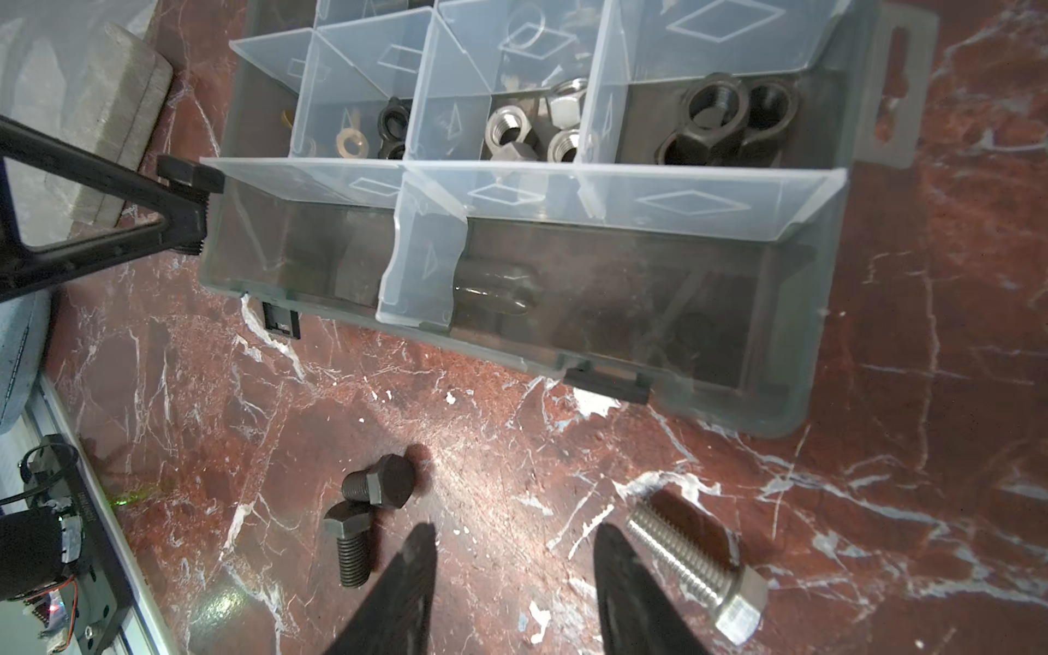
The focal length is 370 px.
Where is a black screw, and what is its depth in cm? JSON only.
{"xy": [383, 485], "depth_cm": 18.9}
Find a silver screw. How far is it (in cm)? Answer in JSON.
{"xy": [729, 592], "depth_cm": 13.2}
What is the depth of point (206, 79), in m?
0.320
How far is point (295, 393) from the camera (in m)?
0.251
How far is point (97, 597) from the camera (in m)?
0.309
